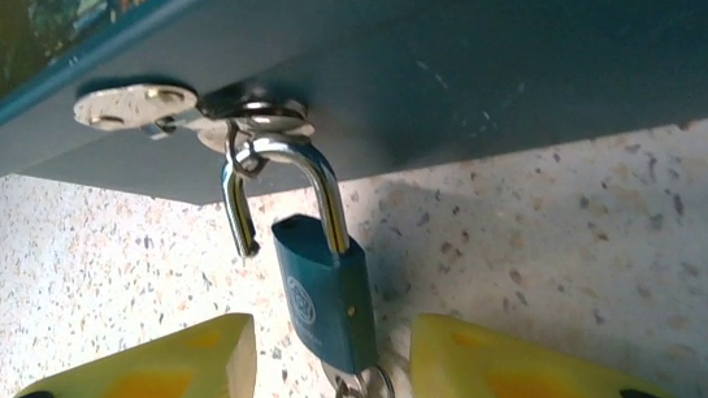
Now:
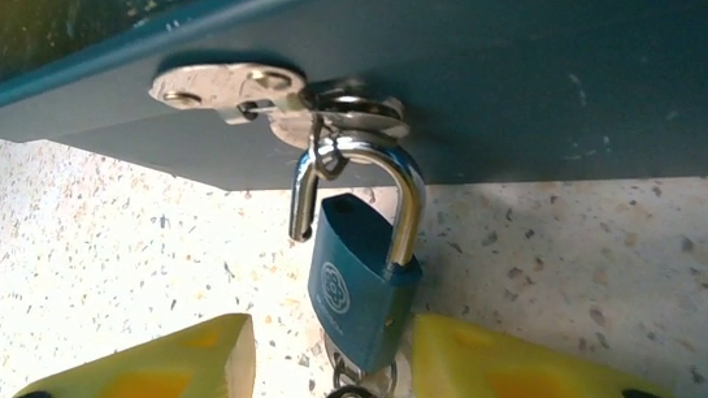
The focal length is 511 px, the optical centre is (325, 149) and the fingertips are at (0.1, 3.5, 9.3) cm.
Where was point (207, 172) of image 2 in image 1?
[172, 189]
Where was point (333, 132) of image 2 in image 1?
[251, 136]
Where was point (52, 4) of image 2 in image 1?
out of view
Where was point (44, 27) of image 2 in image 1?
out of view
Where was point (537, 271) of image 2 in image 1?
[464, 243]
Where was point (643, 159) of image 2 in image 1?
[530, 129]
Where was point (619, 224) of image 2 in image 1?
[527, 191]
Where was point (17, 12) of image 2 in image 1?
out of view
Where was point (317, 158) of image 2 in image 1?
[235, 161]
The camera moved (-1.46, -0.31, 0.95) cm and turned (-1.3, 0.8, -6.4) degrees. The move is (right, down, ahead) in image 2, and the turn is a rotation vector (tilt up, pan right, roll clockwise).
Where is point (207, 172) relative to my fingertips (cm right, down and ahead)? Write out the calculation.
In image 1: (172, 189)
Lens distortion: small
Without the rotation = (172, 189) rotated by (1.3, -0.8, 6.4) degrees = (162, 160)
Parallax in x = 162 - 207 = -45 px
Pixels from centre = 162 - 325 = -163 px
Depth = (focal length * move right - pixels from centre * move ahead) / parallax = (511 * (-1.46) - (-163) * 0.95) / (-45) = (-746.06 - (-154.85)) / (-45) = -591.21 / (-45) = 13.1 cm
Right of the camera = (x - centre x) * depth / focal length = (207 - 325) * 13.1 / 511 = -3.0 cm
Down from the camera = (y - centre y) * depth / focal length = (172 - 149) * 13.1 / 511 = 0.6 cm
Offset = (right, down, depth) - fingertips = (-3.0, 0.6, 13.1) - (0.1, 3.5, 9.3) = (-3.1, -2.9, 3.8) cm
Between the fingers? no
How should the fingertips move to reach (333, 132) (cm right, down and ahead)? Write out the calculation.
In image 1: (251, 136)
Lens distortion: small
Without the rotation = (251, 136) rotated by (1.3, -0.8, 6.4) degrees = (246, 116)
Parallax in x = 246 - 333 = -87 px
Pixels from centre = 246 - 325 = -79 px
Depth = (focal length * move right - pixels from centre * move ahead) / parallax = (511 * (-1.46) - (-79) * 0.95) / (-87) = (-746.06 - (-75.05)) / (-87) = -671.01 / (-87) = 7.7 cm
Right of the camera = (x - centre x) * depth / focal length = (333 - 325) * 7.7 / 511 = 0.1 cm
Down from the camera = (y - centre y) * depth / focal length = (132 - 149) * 7.7 / 511 = -0.3 cm
Offset = (right, down, depth) - fingertips = (0.1, -0.3, 7.7) - (0.1, 3.5, 9.3) = (0.0, -3.8, -1.6) cm
Between the fingers? no
